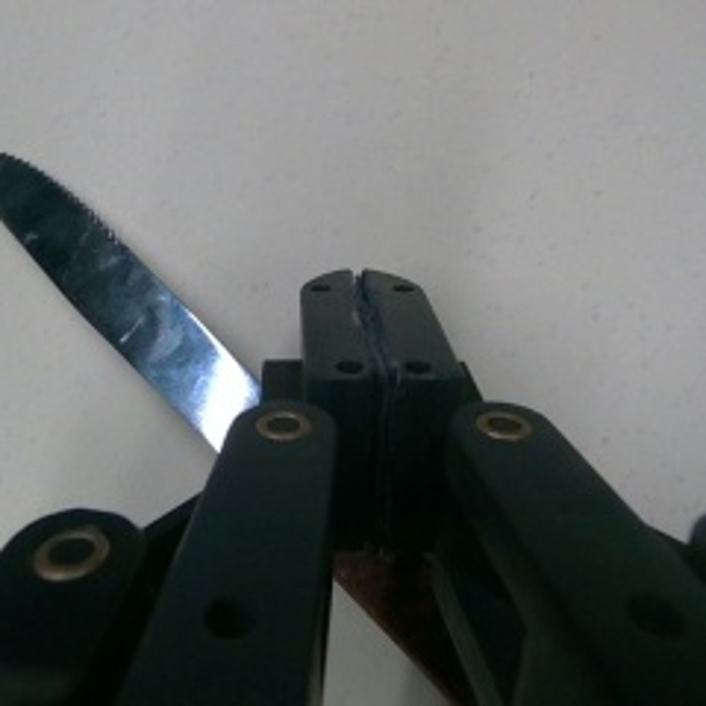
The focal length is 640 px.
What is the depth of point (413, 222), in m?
0.11
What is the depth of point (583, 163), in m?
0.11
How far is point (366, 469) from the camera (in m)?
0.09
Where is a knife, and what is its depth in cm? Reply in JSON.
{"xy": [110, 289], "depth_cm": 12.0}
